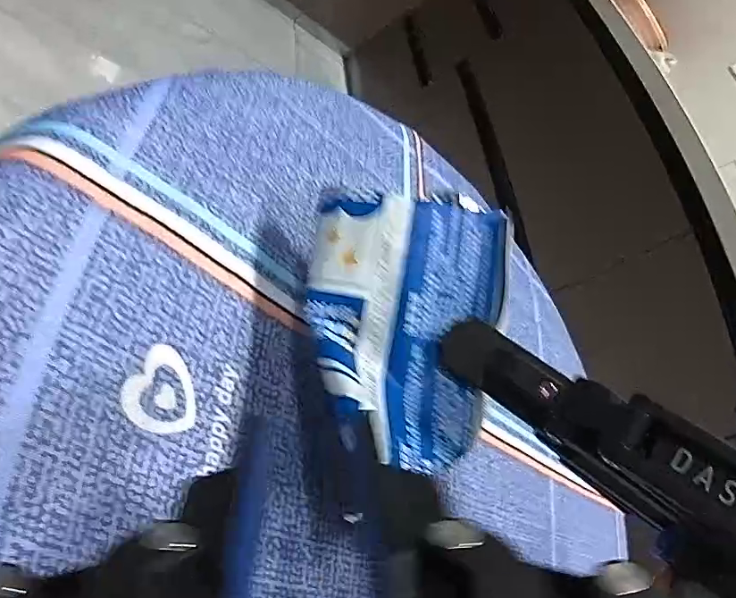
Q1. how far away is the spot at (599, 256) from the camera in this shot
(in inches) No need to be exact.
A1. ~37 inches

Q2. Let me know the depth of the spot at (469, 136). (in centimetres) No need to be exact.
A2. ~124 centimetres

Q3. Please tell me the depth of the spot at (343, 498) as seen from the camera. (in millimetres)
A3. ~204 millimetres

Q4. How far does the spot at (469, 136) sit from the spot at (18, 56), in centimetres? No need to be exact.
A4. ~98 centimetres

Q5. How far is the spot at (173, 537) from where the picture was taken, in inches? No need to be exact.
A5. ~3 inches

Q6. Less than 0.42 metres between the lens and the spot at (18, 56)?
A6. no

